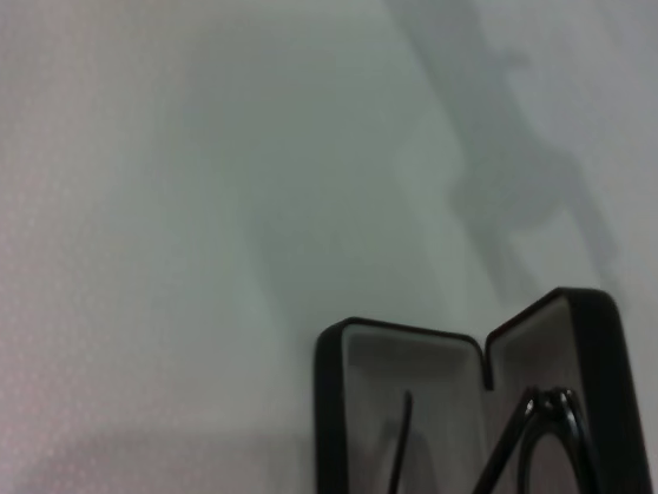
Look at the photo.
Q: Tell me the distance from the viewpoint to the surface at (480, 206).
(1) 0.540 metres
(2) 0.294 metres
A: (2)
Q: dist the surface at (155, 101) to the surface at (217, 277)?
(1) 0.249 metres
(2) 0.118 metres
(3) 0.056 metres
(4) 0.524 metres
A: (3)
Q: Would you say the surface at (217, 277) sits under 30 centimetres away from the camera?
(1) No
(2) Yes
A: (2)
